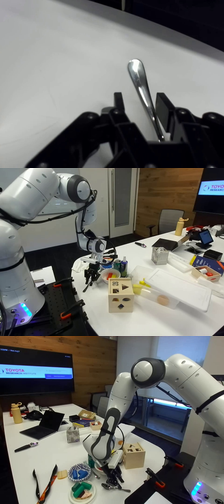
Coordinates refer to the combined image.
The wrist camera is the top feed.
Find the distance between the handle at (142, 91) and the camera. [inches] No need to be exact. 8 in
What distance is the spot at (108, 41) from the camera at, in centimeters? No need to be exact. 22 cm
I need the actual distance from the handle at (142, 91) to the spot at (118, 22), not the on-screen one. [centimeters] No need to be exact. 10 cm
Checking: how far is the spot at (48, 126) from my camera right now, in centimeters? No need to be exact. 19 cm
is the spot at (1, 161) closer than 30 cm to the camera Yes
